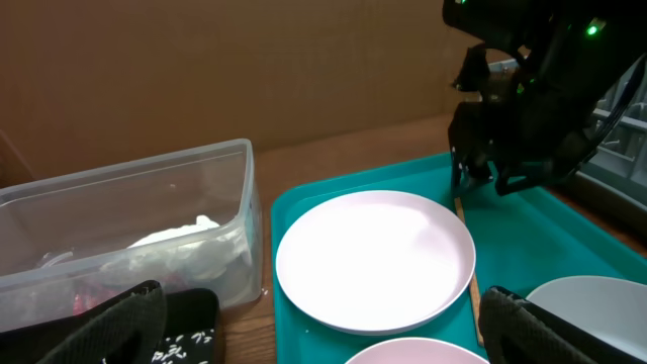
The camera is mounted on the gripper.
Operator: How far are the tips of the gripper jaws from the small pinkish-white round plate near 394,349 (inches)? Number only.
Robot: 5.3
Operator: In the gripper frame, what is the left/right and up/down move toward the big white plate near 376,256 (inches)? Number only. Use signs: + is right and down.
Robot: 2.1, 5.4
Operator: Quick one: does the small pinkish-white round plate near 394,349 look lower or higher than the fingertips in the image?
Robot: lower
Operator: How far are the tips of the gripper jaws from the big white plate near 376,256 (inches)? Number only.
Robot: 9.6
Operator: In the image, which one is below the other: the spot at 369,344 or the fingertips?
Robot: the spot at 369,344
